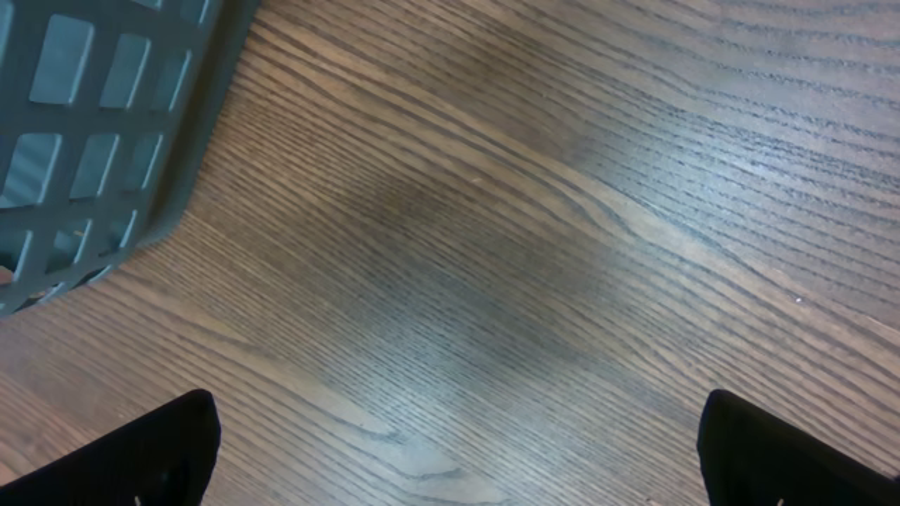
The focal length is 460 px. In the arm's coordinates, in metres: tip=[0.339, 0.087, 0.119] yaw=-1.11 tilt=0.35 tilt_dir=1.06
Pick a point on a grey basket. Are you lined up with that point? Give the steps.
Grey basket: pixel (82, 145)
Where the gripper would land: (504, 280)
Offset right in the picture ≈ -0.141 m
Offset up in the picture ≈ 0.059 m
Picture right, in the arm's axes = (cos(yaw), sin(yaw)) = (cos(-1.11), sin(-1.11)) = (0.445, -0.896)
Picture up, in the arm's axes = (-sin(yaw), cos(yaw)) = (0.896, 0.445)
Move = offset right × picture right + offset up × picture up = -0.141 × (0.445, -0.896) + 0.059 × (0.896, 0.445) = (-0.010, 0.153) m
Goal = tip + move = (0.339, 0.087) + (-0.010, 0.153) = (0.329, 0.240) m
Distance to move = √((-0.010)² + 0.153²) = 0.153 m
Lined up (within 0.02 m)? 0.153 ≥ 0.02, so no
